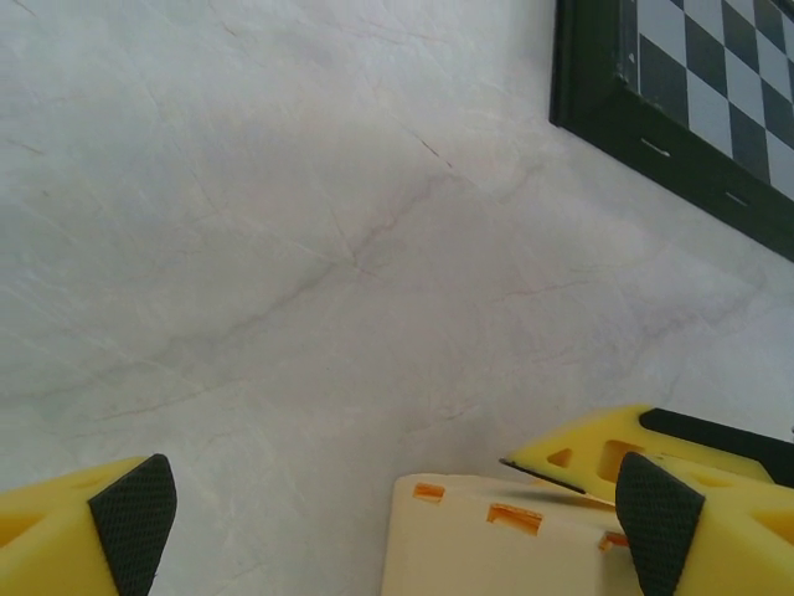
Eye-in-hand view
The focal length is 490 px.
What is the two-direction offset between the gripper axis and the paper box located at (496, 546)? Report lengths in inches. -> right by 1.0 and down by 1.4
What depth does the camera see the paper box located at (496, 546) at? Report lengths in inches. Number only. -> 4.8
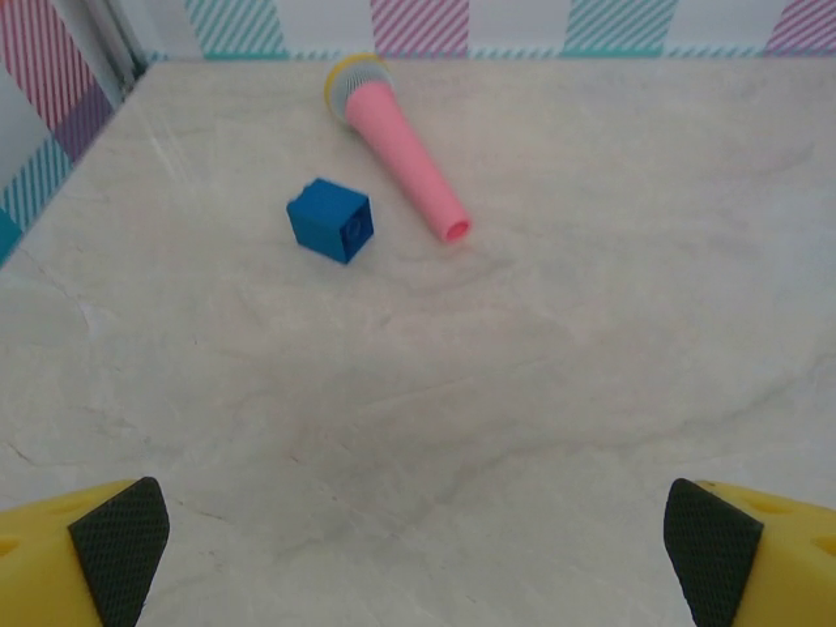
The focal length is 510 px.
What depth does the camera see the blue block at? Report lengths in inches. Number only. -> 11.5
